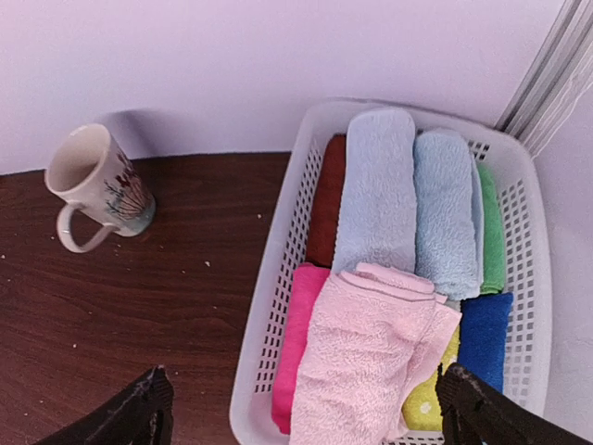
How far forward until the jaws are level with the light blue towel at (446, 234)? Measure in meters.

Along the tool axis, the light blue towel at (446, 234) sits beyond the tool tip by 0.151 meters.

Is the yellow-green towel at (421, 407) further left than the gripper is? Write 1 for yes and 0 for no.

0

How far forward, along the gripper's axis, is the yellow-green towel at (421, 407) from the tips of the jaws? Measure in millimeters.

The gripper's remaining advance to be level with the yellow-green towel at (421, 407) is 80 millimeters.

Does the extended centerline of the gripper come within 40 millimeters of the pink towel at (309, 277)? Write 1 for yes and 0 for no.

0

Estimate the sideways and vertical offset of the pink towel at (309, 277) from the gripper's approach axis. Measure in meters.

Aligning the claw with the pink towel at (309, 277) in the tool frame takes 0.005 meters to the right and 0.066 meters down.

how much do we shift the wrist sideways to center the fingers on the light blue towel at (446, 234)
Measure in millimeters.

In the left-right direction, the light blue towel at (446, 234) is displaced from the claw by 116 millimeters to the right.

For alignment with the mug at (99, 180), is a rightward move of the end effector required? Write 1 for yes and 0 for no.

0

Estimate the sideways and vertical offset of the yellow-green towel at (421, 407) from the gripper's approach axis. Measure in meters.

The alignment correction needed for the yellow-green towel at (421, 407) in the gripper's own frame is 0.102 meters to the right and 0.152 meters down.

